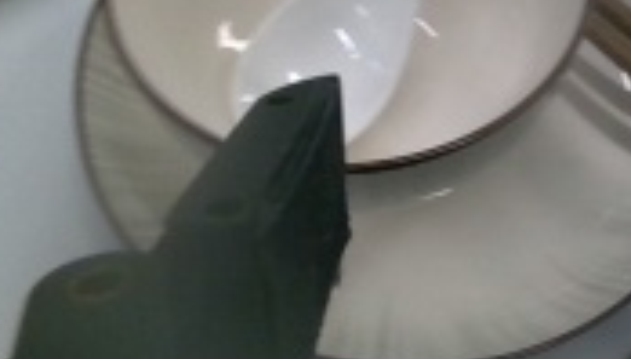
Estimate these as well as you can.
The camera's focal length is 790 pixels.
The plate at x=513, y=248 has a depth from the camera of 20.4 cm.
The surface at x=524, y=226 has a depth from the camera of 20.7 cm.
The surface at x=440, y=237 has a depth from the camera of 20.5 cm.
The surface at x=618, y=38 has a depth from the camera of 22.4 cm.
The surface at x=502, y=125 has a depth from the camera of 16.6 cm.
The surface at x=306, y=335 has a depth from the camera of 8.5 cm.
